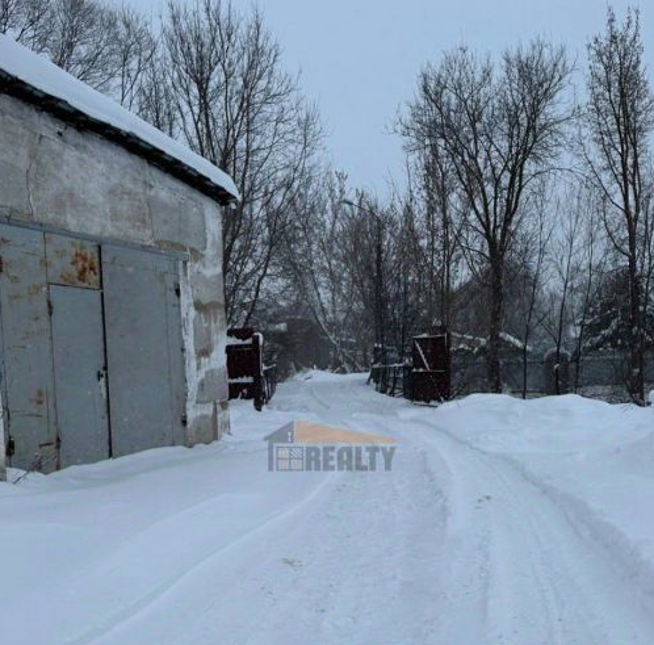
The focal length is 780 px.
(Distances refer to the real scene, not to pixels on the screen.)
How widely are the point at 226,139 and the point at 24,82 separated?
15609 mm

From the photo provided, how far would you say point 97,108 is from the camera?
805 cm

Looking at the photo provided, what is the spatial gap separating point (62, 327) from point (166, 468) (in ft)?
5.97

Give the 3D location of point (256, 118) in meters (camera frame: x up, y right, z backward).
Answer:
(5.88, -2.03, -22.40)

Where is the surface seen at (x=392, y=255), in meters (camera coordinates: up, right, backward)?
(2.42, 2.34, -28.16)

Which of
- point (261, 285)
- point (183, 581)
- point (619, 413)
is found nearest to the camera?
point (183, 581)

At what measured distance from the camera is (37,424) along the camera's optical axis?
7200 millimetres

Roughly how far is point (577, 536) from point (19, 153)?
18.4ft

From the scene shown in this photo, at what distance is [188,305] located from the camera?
1024cm

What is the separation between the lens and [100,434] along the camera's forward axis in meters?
8.19

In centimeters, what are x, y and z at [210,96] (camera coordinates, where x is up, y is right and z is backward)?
(647, -333, -2219)

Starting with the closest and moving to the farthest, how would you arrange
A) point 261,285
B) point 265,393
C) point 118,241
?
1. point 118,241
2. point 265,393
3. point 261,285

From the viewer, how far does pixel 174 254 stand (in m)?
9.84

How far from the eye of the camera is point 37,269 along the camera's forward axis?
7298 mm

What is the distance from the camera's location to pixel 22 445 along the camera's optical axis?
700 cm

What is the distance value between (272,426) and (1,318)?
7.65m

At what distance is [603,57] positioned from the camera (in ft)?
74.5

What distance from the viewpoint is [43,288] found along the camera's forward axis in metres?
7.41

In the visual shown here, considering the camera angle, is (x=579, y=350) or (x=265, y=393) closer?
(x=265, y=393)

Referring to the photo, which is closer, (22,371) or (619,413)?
(22,371)

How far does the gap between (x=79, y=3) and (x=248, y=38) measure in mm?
6661

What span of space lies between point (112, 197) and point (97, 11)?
772 inches

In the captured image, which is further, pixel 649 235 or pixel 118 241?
pixel 649 235
